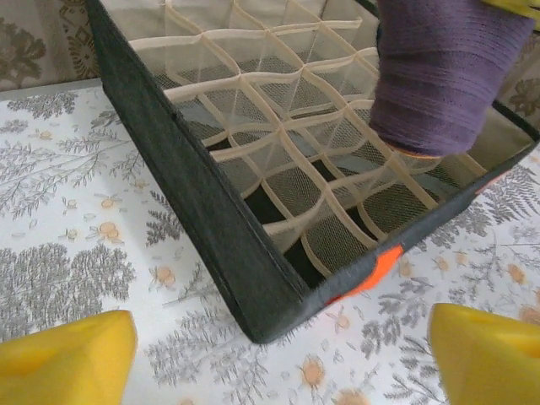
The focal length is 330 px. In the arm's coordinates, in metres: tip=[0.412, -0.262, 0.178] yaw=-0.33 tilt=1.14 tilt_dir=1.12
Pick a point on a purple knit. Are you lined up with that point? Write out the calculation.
Purple knit: pixel (449, 51)
Going straight down, the gripper lands at: (216, 401)
Gap right in the picture ≈ 0.058 m
Gap up in the picture ≈ 0.095 m
Picture right, in the arm's axes = (cos(yaw), sin(yaw)) = (cos(-0.33), sin(-0.33)) = (0.946, -0.324)
Picture up, in the arm's axes = (-sin(yaw), cos(yaw)) = (0.324, 0.946)
Move = gap right × picture right + gap up × picture up = 0.058 × (0.946, -0.324) + 0.095 × (0.324, 0.946) = (0.086, 0.071) m
Target = tip + move = (0.412, -0.262) + (0.086, 0.071) = (0.498, -0.191) m
Length of the move = √(0.086² + 0.071²) = 0.112 m
Lined up (within 0.02 m)? 0.112 ≥ 0.02, so no
